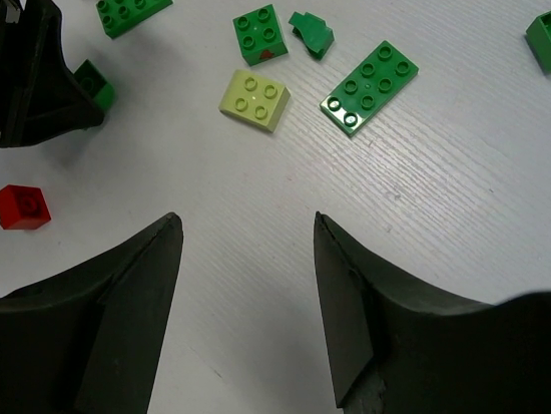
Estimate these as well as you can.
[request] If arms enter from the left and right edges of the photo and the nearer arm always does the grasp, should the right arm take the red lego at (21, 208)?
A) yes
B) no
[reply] B) no
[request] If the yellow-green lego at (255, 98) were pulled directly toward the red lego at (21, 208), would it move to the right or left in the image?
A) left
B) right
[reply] A) left
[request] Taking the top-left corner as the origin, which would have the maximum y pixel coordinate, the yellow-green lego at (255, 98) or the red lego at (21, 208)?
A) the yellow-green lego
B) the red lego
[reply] B) the red lego
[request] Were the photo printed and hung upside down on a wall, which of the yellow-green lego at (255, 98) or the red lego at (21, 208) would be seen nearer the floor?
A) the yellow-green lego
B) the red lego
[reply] A) the yellow-green lego
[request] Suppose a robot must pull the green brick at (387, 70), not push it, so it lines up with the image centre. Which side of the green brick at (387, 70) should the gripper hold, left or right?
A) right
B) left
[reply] B) left
